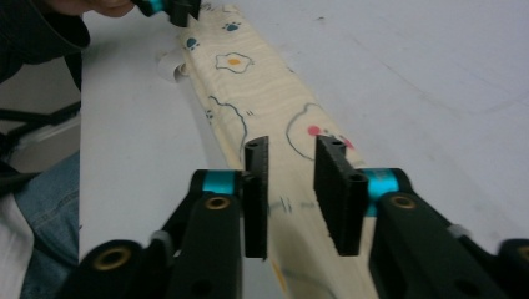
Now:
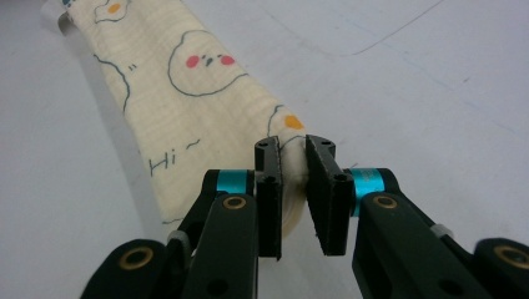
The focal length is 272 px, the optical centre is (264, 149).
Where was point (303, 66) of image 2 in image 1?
[425, 120]
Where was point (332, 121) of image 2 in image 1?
[463, 182]
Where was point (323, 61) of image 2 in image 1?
[448, 117]
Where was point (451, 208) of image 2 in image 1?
out of view
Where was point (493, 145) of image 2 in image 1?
out of view
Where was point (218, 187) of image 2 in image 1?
on the gripper
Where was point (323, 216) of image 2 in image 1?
on the gripper
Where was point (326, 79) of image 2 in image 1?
[452, 136]
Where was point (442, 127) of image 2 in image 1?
out of view
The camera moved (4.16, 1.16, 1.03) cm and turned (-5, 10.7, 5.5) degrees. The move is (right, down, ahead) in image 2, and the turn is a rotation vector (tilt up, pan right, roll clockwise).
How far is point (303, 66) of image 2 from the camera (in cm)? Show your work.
In image 1: (425, 120)
Lens distortion: small
With the camera's turn undone = (425, 120) rotated by (5, -10.7, -5.5) degrees = (360, 87)
Parallax in x = 360 - 303 = 57 px
Pixels from centre = 360 - 264 = 96 px
Depth = (focal length · move right - pixels from centre · move ahead) / parallax = (272 · 4.16 - 96 · 1.03) / 57 = (1131.52 - 98.88) / 57 = 1032.64 / 57 = 18.1 cm
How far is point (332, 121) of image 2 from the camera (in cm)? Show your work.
In image 1: (463, 182)
Lens distortion: small
With the camera's turn undone = (463, 182) rotated by (5, -10.7, -5.5) degrees = (394, 141)
Parallax in x = 394 - 332 = 62 px
Pixels from centre = 394 - 264 = 130 px
Depth = (focal length · move right - pixels from centre · move ahead) / parallax = (272 · 4.16 - 130 · 1.03) / 62 = (1131.52 - 133.9) / 62 = 997.62 / 62 = 16.1 cm
